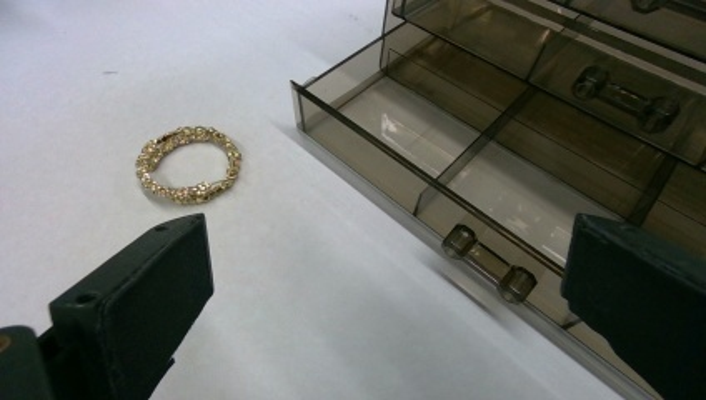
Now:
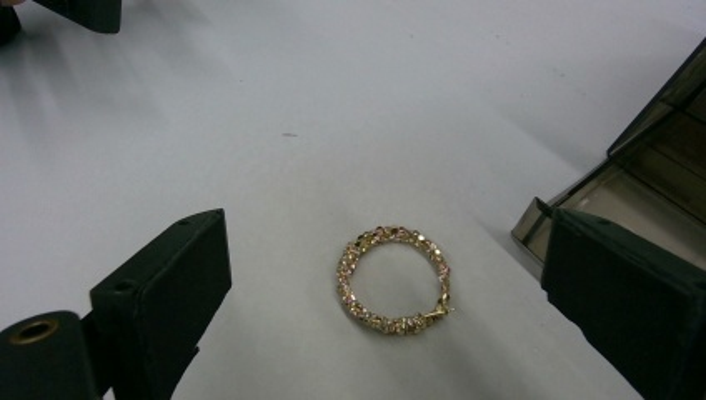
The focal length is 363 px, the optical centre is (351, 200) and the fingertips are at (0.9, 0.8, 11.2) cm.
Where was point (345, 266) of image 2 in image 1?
[149, 161]
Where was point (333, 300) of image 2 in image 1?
[137, 188]
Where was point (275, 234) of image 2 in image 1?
[87, 146]
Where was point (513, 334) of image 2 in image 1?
[288, 193]
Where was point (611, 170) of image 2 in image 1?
[381, 79]
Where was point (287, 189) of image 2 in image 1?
[103, 113]
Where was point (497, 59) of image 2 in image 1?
[305, 9]
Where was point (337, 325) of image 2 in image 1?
[138, 206]
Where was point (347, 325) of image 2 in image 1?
[147, 205]
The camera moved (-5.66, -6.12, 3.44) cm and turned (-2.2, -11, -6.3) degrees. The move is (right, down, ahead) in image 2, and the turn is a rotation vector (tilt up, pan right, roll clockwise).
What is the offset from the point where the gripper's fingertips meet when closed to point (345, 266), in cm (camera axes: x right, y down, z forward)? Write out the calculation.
Match in image 1: (149, 161)
Lens distortion: small
Corrected for the turn = (149, 161) rotated by (2.2, 11, 6.3) degrees = (237, 134)
Shift in y = 134 − 266 = -132 px
Pixels from centre = 134 − 200 = -66 px
Depth = (focal length × move down − pixels from centre × move ahead) ÷ shift = (363 × (-6.12) − (-66) × 3.44) ÷ (-132) = (-2221.56 − (-227.04)) ÷ (-132) = -1994.52 ÷ (-132) = 15.1 cm
Right of the camera = (x − centre x) × depth ÷ focal length = (345 − 351) × 15.1 ÷ 363 = -0.2 cm
Down from the camera = (y − centre y) × depth ÷ focal length = (266 − 200) × 15.1 ÷ 363 = 2.7 cm
From the fingertips = (right, down, depth) − fingertips = (-0.2, 2.7, 15.1) − (0.9, 0.8, 11.2) = (-1.1, 1.9, 3.9) cm
Between the fingers? no
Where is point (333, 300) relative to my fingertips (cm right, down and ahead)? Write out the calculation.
Match in image 1: (137, 188)
Lens distortion: small
Corrected for the turn = (137, 188) rotated by (2.2, 11, 6.3) degrees = (225, 158)
Shift in y = 158 − 300 = -142 px
Pixels from centre = 158 − 200 = -42 px
Depth = (focal length × move down − pixels from centre × move ahead) ÷ shift = (363 × (-6.12) − (-42) × 3.44) ÷ (-142) = (-2221.56 − (-144.48)) ÷ (-142) = -2077.08 ÷ (-142) = 14.6 cm
Right of the camera = (x − centre x) × depth ÷ focal length = (333 − 351) × 14.6 ÷ 363 = -0.7 cm
Down from the camera = (y − centre y) × depth ÷ focal length = (300 − 200) × 14.6 ÷ 363 = 4.0 cm
From the fingertips = (right, down, depth) − fingertips = (-0.7, 4.0, 14.6) − (0.9, 0.8, 11.2) = (-1.6, 3.2, 3.4) cm
Between the fingers? no
